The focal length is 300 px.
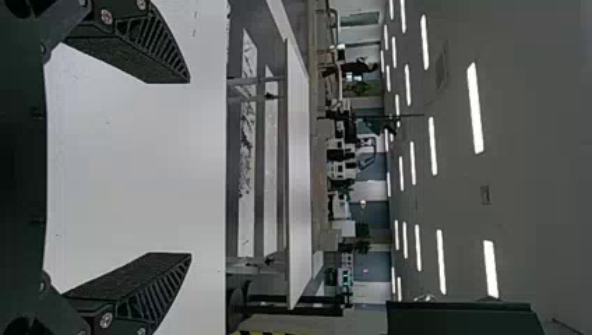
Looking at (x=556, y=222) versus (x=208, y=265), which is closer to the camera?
(x=208, y=265)

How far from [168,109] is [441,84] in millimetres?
6204

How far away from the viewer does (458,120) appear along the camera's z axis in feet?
16.273

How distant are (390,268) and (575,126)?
28.041 ft

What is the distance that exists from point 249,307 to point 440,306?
1440 mm

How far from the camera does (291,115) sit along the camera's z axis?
139.7 centimetres

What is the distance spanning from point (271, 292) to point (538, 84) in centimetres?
339.4

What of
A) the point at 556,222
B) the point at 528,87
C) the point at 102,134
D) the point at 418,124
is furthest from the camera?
the point at 418,124

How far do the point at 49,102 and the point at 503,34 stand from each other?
4.293 metres

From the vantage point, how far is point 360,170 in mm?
9909

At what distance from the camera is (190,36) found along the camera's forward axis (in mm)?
538

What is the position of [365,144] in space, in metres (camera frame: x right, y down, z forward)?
(1.990, -0.672, 9.384)

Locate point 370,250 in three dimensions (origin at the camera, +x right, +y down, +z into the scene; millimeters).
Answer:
(2341, 2826, 10132)

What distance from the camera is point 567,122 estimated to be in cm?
241.9

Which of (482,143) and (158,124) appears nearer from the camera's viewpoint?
(158,124)

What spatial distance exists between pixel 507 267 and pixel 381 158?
637.8 centimetres

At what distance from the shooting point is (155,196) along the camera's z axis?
0.431 meters

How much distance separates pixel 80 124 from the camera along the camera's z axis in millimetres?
315

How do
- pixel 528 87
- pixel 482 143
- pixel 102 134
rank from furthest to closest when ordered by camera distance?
pixel 482 143
pixel 528 87
pixel 102 134

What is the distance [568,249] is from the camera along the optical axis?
8.026ft

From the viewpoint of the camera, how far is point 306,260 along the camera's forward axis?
162.1cm

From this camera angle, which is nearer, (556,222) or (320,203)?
(556,222)

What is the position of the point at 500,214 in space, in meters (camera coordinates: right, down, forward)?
(2.391, 0.576, 3.600)
